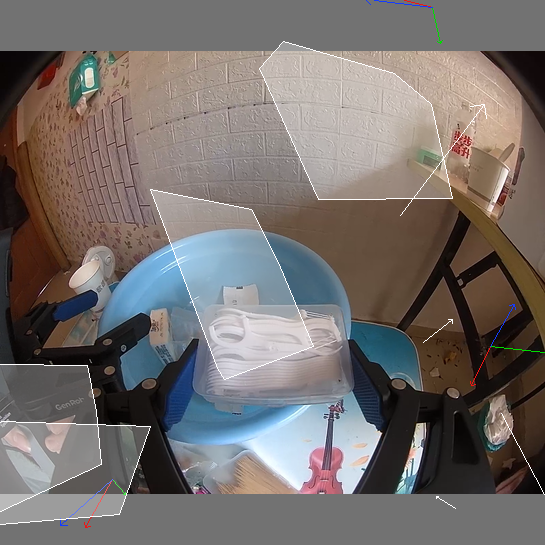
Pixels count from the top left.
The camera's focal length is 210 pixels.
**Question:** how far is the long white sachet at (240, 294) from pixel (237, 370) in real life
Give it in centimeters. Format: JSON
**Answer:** {"value_cm": 20.0}

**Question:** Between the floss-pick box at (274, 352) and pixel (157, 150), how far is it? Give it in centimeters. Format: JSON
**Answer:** {"value_cm": 76.2}

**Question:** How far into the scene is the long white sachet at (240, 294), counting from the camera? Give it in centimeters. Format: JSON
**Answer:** {"value_cm": 29.2}

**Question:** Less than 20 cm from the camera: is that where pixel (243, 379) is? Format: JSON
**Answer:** {"value": true}

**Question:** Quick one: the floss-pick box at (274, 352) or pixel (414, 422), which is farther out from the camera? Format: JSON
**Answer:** {"value": "floss-pick box at (274, 352)"}

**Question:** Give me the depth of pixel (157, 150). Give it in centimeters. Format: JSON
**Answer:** {"value_cm": 52.4}

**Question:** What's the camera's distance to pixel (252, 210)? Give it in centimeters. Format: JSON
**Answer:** {"value_cm": 62.9}

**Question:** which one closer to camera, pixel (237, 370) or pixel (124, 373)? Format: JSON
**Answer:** {"value": "pixel (237, 370)"}

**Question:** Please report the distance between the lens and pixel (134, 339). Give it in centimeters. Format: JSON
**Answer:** {"value_cm": 12.1}

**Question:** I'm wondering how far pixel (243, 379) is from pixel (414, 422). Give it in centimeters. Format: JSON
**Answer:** {"value_cm": 7.8}

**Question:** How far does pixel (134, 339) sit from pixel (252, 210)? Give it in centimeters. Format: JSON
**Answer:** {"value_cm": 57.9}

